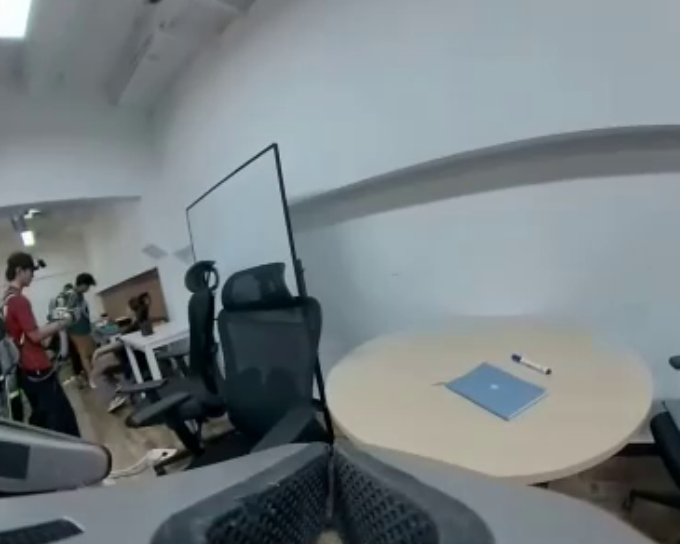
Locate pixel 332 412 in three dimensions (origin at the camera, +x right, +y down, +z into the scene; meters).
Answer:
(-0.018, 0.379, 0.702)

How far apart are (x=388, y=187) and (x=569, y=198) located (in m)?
0.869

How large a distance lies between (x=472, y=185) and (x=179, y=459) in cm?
243.1

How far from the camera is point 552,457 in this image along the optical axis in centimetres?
37.6

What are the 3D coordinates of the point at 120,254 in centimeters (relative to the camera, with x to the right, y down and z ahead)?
(-291.9, -29.7, 317.6)

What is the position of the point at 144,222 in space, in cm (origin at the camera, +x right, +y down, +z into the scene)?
(-212.5, -58.2, 269.7)

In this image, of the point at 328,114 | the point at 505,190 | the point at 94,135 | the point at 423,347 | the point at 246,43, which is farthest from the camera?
the point at 94,135

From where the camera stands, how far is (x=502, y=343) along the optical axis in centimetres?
93.0

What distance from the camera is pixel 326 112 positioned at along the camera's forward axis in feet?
4.835

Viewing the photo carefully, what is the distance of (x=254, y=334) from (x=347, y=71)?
4.637 ft

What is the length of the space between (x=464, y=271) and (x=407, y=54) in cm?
108.5

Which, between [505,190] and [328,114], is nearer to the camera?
[505,190]

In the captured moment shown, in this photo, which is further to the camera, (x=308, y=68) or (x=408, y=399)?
(x=308, y=68)

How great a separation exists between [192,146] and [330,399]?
246.4 cm

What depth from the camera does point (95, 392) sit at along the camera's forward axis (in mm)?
2517

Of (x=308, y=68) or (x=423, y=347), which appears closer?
(x=423, y=347)

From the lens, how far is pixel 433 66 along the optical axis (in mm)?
1127

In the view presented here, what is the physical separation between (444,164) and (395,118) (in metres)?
0.321

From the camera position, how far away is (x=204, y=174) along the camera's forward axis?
2.198 meters

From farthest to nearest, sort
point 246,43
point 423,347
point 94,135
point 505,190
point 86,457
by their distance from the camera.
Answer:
point 94,135, point 246,43, point 505,190, point 423,347, point 86,457

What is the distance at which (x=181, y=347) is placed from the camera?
7.813 ft

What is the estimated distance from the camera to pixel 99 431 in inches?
80.11

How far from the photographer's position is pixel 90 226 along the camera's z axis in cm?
341.5
